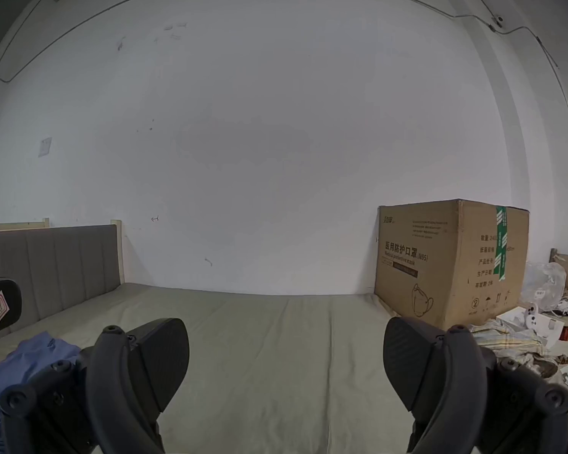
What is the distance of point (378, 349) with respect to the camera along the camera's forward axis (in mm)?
581

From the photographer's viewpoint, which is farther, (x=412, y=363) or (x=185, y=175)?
(x=185, y=175)

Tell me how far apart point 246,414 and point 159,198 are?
112.4 cm

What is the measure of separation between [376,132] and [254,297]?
1.125m

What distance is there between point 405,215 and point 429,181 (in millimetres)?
469

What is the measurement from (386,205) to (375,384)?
93.9 centimetres

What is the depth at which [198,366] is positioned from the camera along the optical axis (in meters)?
0.486

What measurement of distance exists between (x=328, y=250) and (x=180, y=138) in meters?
1.037

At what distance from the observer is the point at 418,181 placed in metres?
1.109

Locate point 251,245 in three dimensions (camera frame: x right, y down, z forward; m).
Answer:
(-0.170, 0.096, 1.116)

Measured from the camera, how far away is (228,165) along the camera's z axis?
109.6 cm

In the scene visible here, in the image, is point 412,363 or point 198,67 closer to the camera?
point 412,363

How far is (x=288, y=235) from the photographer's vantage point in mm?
1118

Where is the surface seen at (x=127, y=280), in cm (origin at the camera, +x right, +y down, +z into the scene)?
(-97.8, 33.4, 110.2)

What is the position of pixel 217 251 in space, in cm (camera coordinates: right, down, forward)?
(-35.2, 13.3, 111.4)

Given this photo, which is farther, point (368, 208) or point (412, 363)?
point (368, 208)

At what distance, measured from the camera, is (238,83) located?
1.074 metres

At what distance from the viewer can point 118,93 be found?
1.047m

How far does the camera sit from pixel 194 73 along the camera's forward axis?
1062mm

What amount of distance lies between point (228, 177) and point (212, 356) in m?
0.851

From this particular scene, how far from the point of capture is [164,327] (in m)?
0.078
